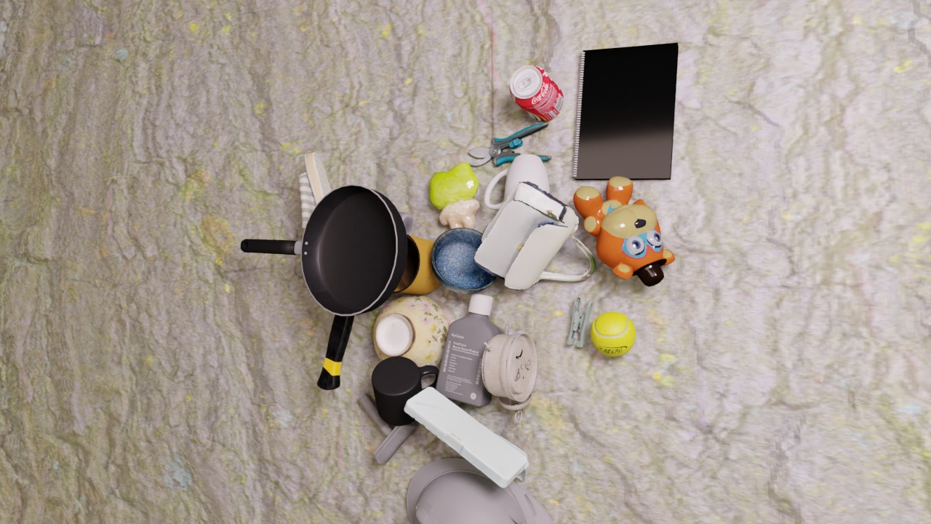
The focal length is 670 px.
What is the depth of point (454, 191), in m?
1.099
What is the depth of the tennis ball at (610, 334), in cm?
98.3
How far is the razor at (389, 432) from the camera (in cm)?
114.7
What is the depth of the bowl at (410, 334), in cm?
112.7
